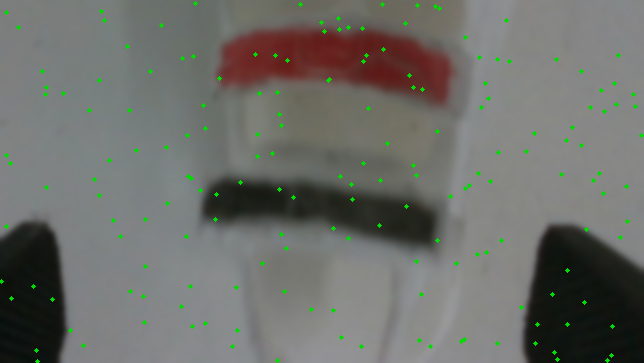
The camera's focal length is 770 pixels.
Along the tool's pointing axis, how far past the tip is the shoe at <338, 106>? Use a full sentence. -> To be level with the shoe at <338, 106>, the gripper must still advance 1.5 cm.
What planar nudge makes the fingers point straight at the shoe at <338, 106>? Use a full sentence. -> To line the gripper up with the shoe at <338, 106>, it should move 0.9 cm right and 2.6 cm up.
